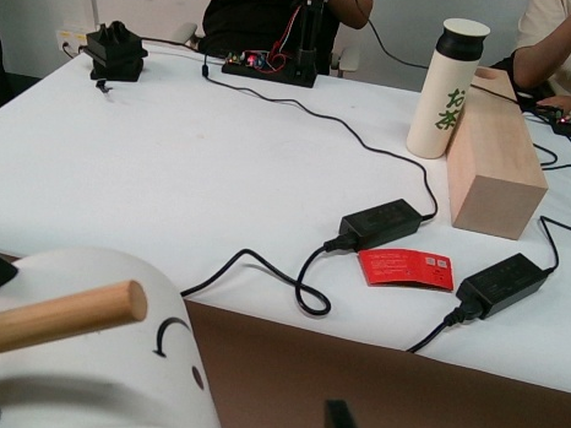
If the bottle at (451, 87)'s image x-coordinate (increasing rightward) were mistakenly reported using the cup's, would the value be too small or too large?
too small
Would turning the camera to the right make the cup drift toward the edge of the frame?
yes
Swinging the camera left or right would put the wooden box at (496, 156) farther from the centre of view. Which is it?
left
If I tell someone to run a cable straight from the camera to one object, which needs less cable, the cup or the bottle at (451, 87)?
the cup
